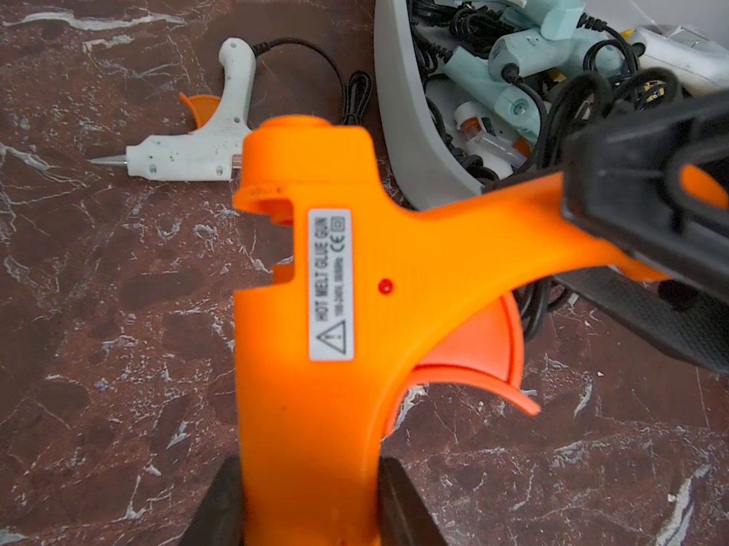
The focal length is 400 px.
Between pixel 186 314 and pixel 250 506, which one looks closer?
pixel 250 506

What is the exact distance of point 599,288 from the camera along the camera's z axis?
0.123m

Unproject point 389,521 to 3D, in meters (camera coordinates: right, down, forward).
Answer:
(0.004, 0.042, 0.076)

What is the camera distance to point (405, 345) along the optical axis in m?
0.080

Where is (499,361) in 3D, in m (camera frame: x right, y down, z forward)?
(0.029, 0.018, 0.095)

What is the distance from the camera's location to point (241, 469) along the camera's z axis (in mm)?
80

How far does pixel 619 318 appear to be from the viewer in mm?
126

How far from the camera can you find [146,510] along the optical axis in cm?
22.2

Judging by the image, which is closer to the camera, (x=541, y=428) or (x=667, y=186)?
(x=667, y=186)

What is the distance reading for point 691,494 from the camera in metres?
0.379

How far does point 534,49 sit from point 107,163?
34.5 cm

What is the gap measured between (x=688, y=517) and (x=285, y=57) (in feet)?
1.614

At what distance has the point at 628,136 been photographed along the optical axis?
7.1cm

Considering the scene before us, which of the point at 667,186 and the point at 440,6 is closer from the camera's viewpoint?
the point at 667,186

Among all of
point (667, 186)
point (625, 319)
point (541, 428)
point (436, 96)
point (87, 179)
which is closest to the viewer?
point (667, 186)

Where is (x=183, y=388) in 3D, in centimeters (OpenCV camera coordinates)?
(-11.7, 6.9, 24.4)

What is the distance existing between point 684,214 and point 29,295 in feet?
0.985

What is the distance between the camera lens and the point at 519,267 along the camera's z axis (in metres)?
0.086

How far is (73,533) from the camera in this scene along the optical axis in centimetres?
20.5

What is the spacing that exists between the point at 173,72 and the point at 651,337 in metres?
0.334

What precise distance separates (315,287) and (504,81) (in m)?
0.327

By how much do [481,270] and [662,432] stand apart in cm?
39.9

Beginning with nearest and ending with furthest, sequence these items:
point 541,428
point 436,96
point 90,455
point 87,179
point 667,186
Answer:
point 667,186, point 90,455, point 87,179, point 541,428, point 436,96
